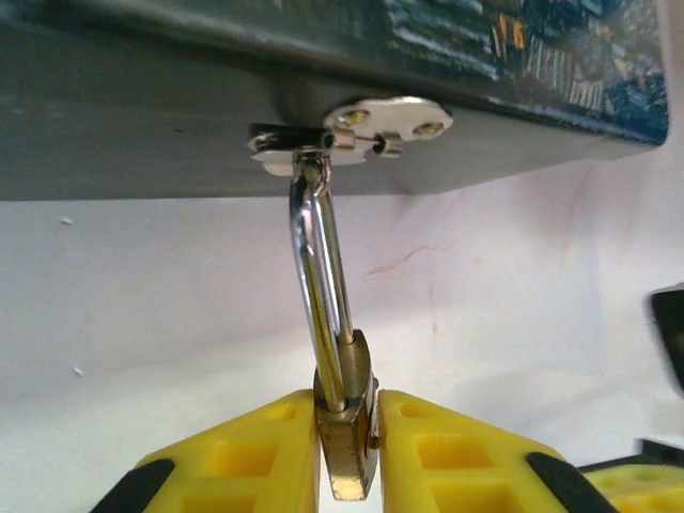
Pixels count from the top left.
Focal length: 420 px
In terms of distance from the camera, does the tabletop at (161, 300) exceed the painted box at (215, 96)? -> Yes.
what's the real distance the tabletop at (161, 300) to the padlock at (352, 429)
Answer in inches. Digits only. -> 2.5
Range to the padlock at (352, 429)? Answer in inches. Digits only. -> 3.0
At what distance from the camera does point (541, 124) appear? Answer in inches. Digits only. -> 2.9
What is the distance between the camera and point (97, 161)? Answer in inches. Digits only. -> 2.7
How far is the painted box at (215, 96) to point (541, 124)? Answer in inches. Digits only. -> 2.2
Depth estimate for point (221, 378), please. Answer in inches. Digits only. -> 4.7
